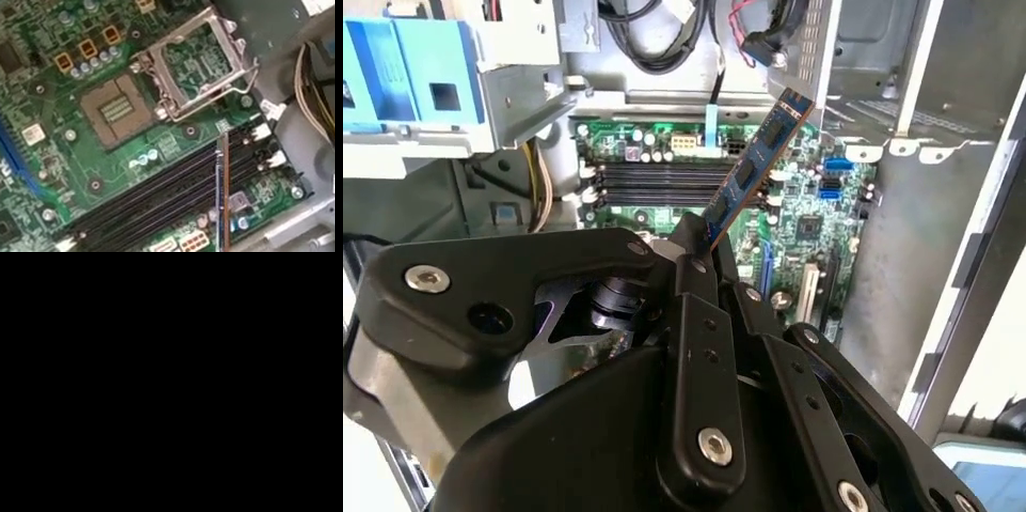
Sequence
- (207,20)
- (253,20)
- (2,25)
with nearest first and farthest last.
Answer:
1. (253,20)
2. (207,20)
3. (2,25)

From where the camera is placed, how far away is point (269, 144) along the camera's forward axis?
0.339 metres

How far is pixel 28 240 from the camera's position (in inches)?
13.88

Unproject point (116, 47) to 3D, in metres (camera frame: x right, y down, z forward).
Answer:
(-0.034, -0.052, 0.357)

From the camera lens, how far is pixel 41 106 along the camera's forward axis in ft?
1.174

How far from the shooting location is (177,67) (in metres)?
0.357

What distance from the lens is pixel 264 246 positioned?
36.4 centimetres

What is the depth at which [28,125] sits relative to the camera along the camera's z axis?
35.8 centimetres

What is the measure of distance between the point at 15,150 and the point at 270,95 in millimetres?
180

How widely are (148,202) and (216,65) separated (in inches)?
4.08

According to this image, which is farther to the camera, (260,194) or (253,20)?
(260,194)

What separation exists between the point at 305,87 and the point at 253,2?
94 millimetres

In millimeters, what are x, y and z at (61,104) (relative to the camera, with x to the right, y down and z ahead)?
(-72, -14, 357)

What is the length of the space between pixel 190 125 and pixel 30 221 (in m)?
0.129

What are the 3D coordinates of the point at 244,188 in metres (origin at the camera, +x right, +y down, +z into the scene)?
(0.053, 0.044, 0.351)

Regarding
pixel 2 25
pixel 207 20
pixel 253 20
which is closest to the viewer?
pixel 253 20

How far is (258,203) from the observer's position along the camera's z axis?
351mm

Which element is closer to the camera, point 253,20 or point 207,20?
point 253,20

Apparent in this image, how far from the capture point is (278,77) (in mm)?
366

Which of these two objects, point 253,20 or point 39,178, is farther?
point 39,178

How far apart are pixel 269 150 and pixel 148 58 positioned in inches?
3.98

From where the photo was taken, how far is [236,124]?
0.354 metres
